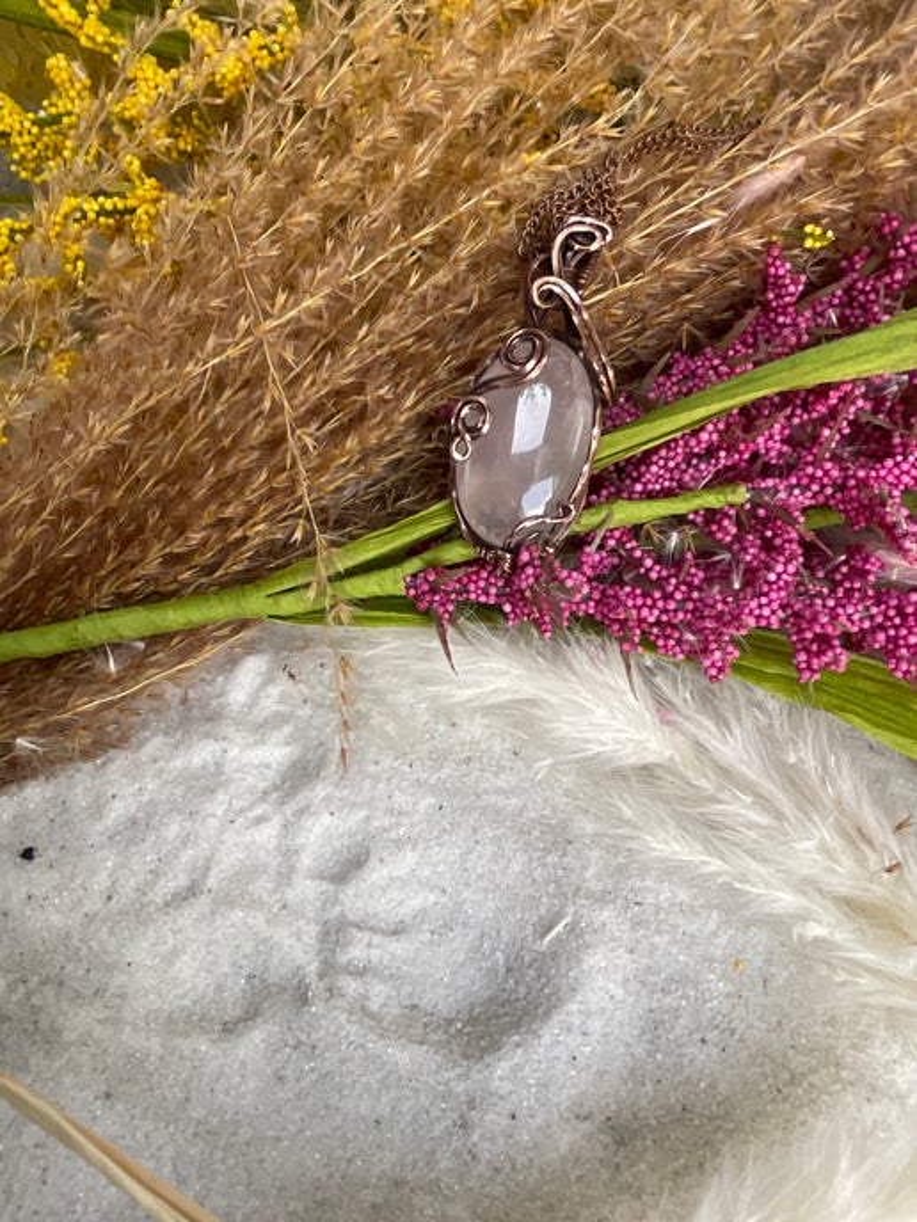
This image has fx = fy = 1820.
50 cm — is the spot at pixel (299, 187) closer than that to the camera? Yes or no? yes
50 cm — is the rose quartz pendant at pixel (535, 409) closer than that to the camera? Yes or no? yes
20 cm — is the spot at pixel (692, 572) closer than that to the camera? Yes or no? no
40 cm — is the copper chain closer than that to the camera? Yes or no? yes
